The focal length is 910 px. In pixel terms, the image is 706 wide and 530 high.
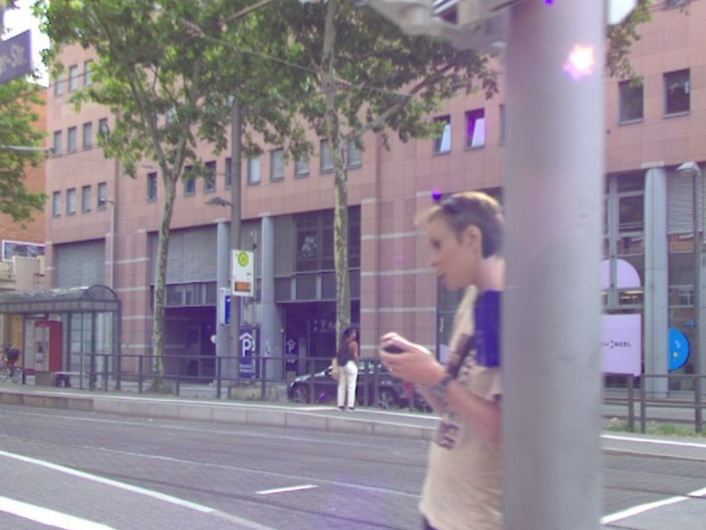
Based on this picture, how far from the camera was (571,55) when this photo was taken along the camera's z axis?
6.70 ft

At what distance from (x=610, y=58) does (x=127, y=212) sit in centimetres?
4399

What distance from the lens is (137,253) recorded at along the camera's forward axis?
143 feet

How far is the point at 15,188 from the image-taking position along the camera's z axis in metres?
35.2

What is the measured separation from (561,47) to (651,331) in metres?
26.3

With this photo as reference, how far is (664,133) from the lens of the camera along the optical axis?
27.2 metres

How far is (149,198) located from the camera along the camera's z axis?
4346 cm

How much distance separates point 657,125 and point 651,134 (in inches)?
11.7

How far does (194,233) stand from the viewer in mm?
41281

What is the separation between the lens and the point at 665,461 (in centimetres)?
1220

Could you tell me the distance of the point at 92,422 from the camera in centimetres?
1889

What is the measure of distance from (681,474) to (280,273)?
27.5 meters

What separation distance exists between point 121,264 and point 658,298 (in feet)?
88.5

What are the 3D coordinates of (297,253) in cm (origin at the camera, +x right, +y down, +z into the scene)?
(-229, -41, 3708)

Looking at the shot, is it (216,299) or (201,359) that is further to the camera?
(201,359)

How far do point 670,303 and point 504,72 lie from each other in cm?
2661

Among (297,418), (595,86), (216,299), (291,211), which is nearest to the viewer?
(595,86)

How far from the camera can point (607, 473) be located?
11.1 m

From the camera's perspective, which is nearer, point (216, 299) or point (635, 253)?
point (635, 253)

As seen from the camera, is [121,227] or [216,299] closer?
[216,299]

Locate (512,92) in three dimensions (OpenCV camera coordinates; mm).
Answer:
(398, -413, 2287)

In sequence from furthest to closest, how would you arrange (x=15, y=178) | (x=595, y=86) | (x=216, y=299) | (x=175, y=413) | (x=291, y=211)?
(x=216, y=299) → (x=291, y=211) → (x=15, y=178) → (x=175, y=413) → (x=595, y=86)

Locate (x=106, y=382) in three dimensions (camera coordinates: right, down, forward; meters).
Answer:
(-6.66, 3.12, 24.39)
